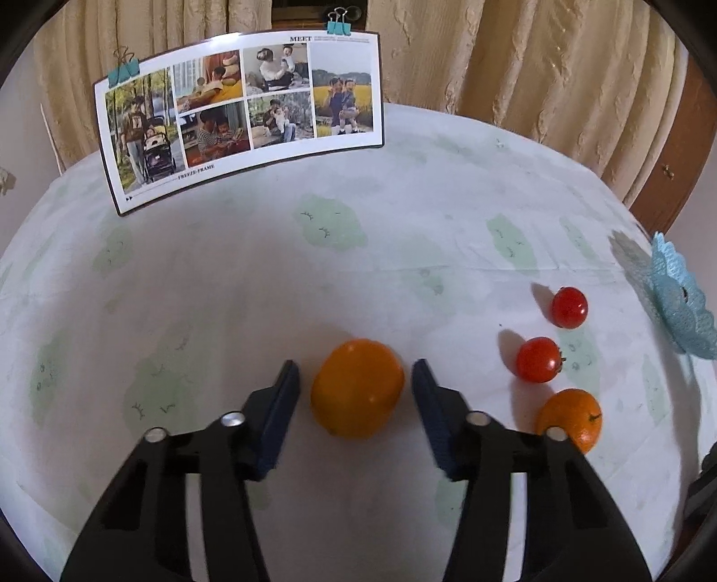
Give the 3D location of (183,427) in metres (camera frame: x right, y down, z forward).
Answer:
(-0.082, 0.063, 0.101)

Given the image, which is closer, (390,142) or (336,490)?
(336,490)

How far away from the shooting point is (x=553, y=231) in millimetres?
228

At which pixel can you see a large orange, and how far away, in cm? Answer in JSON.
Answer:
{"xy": [357, 388], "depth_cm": 10.1}

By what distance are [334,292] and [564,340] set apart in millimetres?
162

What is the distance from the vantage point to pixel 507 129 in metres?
0.573

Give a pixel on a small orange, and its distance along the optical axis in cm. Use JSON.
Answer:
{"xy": [576, 414], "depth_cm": 9.0}

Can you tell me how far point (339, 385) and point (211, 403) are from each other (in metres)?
0.065

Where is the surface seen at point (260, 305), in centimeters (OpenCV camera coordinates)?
(-5.2, 0.6, 14.5)

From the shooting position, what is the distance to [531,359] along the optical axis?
0.405 feet

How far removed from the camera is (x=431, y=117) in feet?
1.079

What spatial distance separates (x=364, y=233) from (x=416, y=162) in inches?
5.55

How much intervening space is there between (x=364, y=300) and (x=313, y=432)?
0.252 ft

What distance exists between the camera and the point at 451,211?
217 mm

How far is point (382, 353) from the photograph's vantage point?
0.372ft

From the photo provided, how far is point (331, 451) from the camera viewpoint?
10.6 cm

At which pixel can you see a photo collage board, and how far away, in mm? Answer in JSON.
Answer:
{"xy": [242, 117], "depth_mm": 198}

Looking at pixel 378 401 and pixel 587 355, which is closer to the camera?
pixel 378 401

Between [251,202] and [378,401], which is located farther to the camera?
[251,202]

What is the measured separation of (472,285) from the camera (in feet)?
0.556
